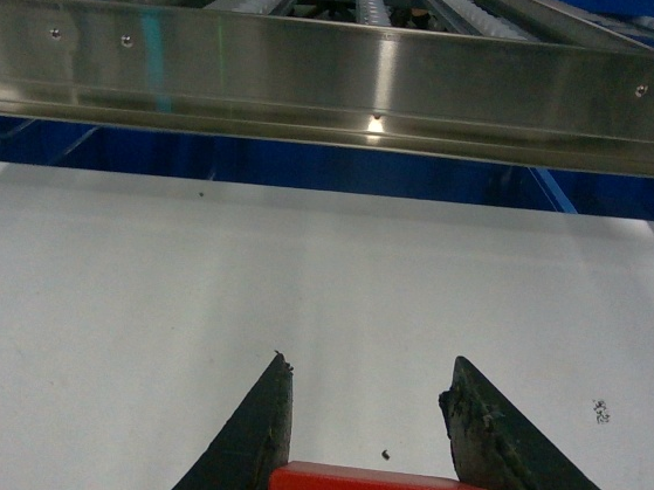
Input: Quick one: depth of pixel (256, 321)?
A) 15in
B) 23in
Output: A) 15in
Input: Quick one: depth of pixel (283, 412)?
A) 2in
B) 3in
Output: B) 3in
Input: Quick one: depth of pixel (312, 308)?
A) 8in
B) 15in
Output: B) 15in
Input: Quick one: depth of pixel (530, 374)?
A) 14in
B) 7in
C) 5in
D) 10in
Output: A) 14in
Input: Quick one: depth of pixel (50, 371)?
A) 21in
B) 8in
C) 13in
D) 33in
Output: C) 13in
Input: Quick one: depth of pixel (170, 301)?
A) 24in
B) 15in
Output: B) 15in
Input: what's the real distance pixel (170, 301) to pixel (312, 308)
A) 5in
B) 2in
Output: A) 5in
